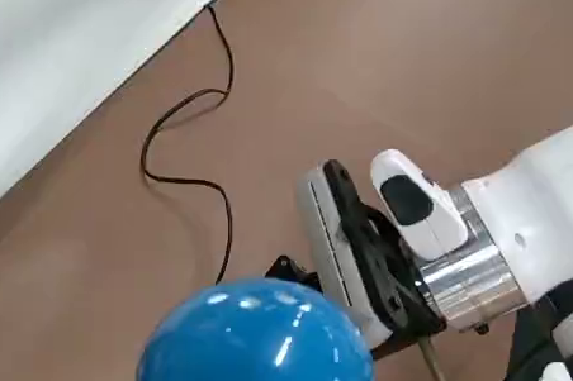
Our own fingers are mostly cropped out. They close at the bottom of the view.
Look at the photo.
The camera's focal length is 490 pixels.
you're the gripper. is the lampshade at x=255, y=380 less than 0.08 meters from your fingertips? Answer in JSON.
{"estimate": true}

